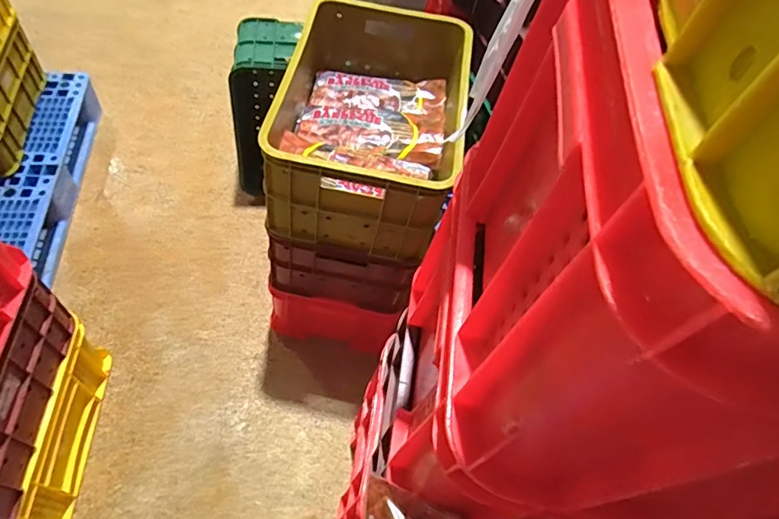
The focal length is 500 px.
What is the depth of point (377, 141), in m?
1.03
